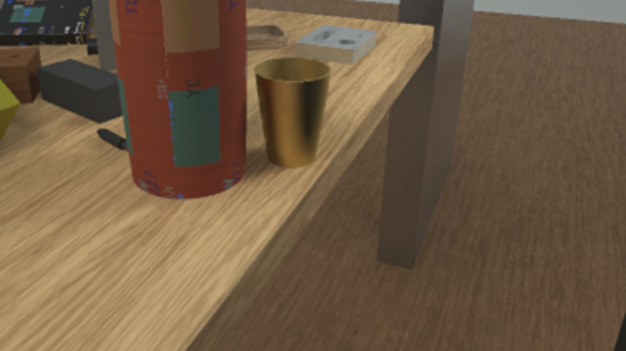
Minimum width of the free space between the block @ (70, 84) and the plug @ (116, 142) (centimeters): 2.3
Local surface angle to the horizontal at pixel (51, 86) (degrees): 90
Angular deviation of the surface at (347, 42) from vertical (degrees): 88
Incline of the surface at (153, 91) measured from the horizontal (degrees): 89
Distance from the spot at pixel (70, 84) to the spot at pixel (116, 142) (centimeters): 8.8
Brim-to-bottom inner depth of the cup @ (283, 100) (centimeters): 6.2
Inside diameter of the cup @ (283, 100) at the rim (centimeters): 4.8
